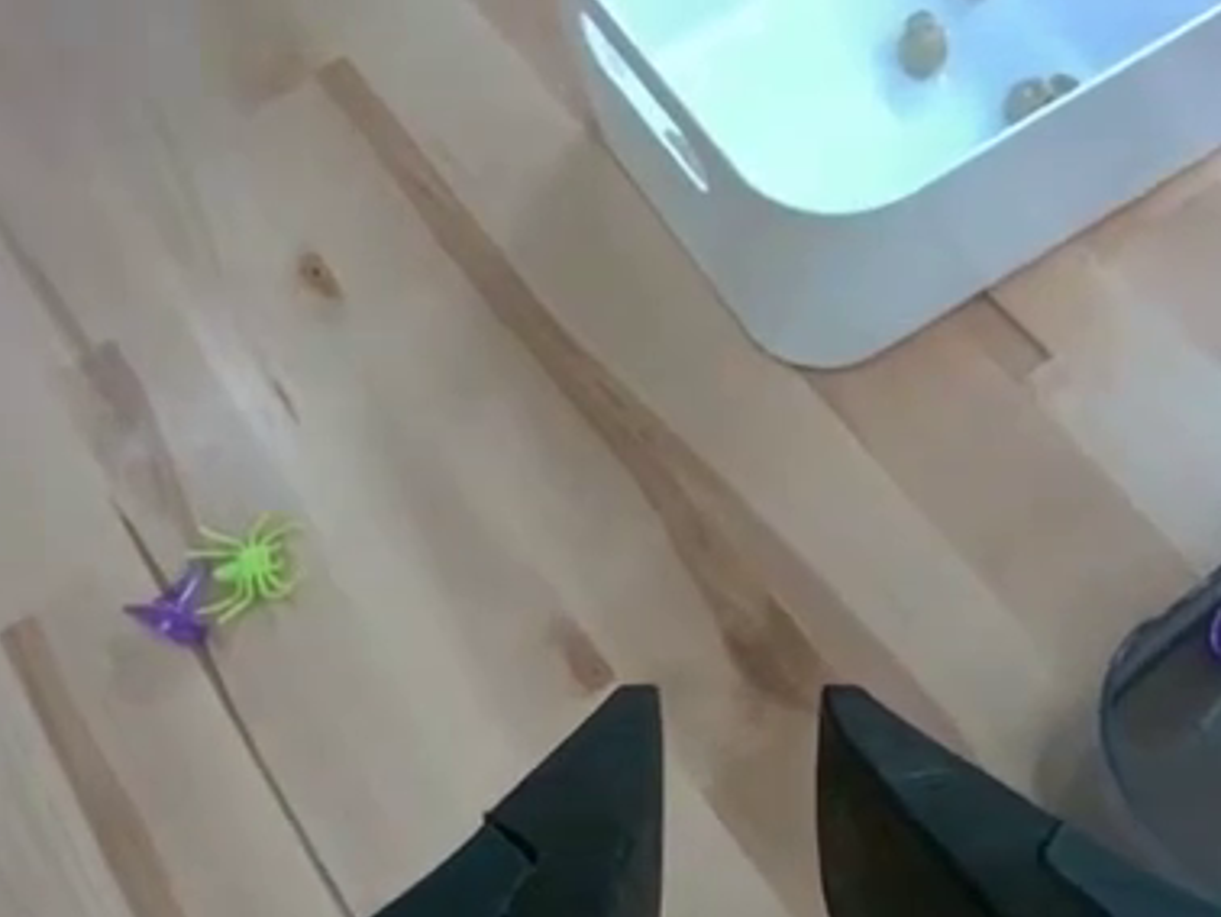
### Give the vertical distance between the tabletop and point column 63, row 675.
0 cm.

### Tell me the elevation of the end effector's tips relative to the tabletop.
15 cm.

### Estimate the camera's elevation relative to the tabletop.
26 cm.

